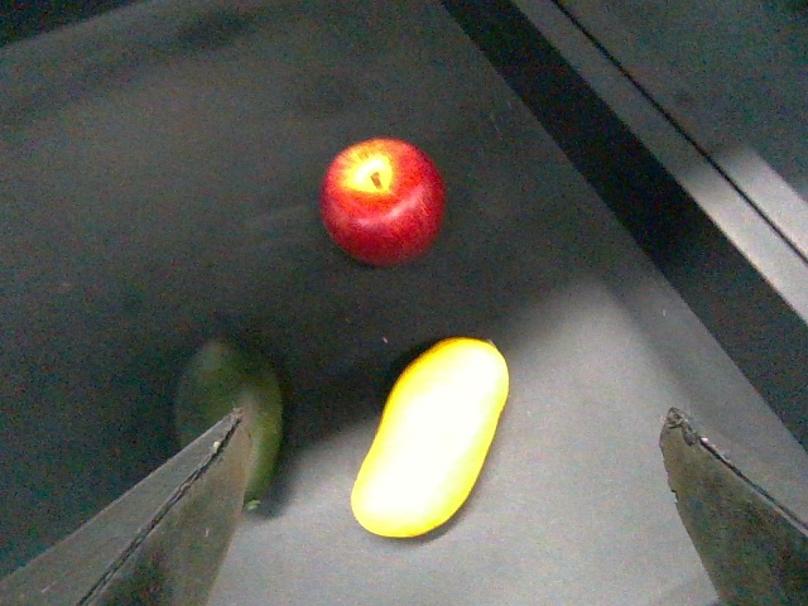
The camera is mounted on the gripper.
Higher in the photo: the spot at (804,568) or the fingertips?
The fingertips.
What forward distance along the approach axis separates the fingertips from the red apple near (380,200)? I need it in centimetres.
22.0
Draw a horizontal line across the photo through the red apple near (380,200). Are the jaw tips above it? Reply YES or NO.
NO.
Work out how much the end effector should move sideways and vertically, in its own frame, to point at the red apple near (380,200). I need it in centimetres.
left by 2.3 / down by 2.6
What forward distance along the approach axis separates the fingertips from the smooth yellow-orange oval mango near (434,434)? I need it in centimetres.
11.8
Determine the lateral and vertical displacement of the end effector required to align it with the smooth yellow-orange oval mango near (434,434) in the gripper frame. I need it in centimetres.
right by 0.7 / down by 11.8
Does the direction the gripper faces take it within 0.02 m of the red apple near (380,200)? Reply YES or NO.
NO.
